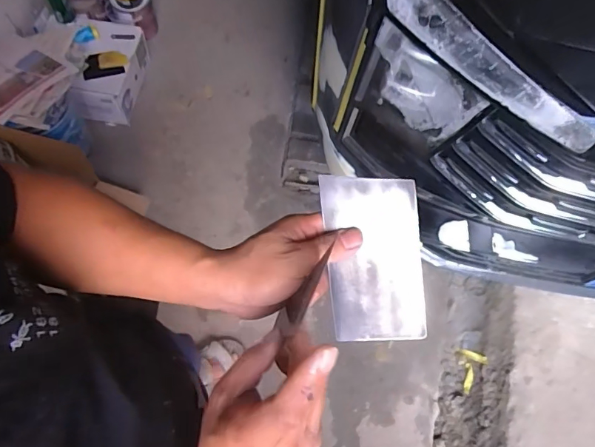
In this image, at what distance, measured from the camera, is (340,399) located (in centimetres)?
129.8

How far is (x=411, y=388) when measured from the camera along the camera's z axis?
1.338 meters

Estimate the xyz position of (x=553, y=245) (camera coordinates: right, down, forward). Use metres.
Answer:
(0.565, 0.048, 0.967)

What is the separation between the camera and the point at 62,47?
133.1 cm

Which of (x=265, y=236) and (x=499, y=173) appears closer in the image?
(x=265, y=236)

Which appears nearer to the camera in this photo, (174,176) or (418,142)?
(418,142)

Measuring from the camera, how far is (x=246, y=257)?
13.22 inches

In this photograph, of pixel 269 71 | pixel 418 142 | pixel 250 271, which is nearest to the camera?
pixel 250 271

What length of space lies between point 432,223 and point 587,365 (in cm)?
81.9

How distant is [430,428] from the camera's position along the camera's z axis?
1305 millimetres

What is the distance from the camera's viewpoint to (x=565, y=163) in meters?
0.735

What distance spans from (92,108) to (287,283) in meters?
1.458

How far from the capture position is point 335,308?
36.4 centimetres

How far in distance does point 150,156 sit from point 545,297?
4.860 ft

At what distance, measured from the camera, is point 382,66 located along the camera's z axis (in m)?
0.865

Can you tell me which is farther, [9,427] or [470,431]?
[470,431]

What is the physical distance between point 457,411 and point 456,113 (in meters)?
1.135

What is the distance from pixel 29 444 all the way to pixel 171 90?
160.9 centimetres

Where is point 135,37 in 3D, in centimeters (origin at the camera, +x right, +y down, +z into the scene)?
(-58.0, -66.8, 157.4)

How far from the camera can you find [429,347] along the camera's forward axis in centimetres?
139.1

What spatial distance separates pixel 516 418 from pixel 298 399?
1348mm

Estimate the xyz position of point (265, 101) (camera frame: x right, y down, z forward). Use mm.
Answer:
(-122, -463, 1668)

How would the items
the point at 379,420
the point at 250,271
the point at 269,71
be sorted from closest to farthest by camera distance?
the point at 250,271 → the point at 379,420 → the point at 269,71
